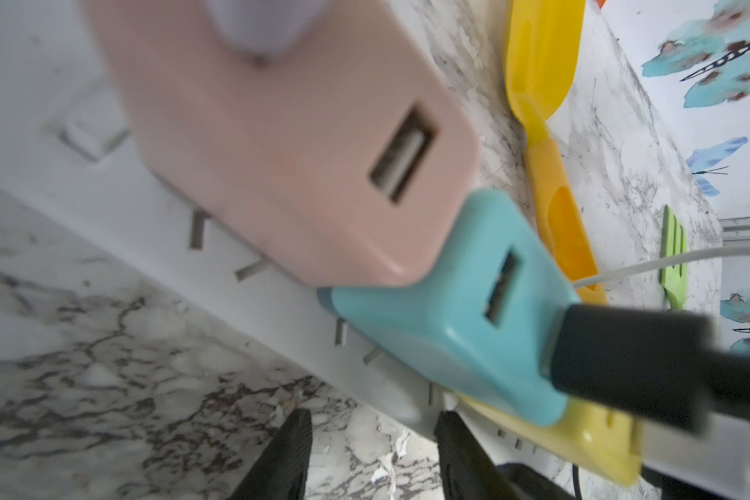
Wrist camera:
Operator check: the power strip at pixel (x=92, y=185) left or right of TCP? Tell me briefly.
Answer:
Left!
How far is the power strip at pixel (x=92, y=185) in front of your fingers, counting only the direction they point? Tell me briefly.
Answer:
About 1.0 cm.
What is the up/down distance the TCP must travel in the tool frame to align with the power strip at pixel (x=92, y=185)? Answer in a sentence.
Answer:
I'd say 7.1 cm up.
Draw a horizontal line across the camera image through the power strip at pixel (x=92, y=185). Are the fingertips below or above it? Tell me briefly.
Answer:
In the camera image, the fingertips are below the power strip at pixel (x=92, y=185).
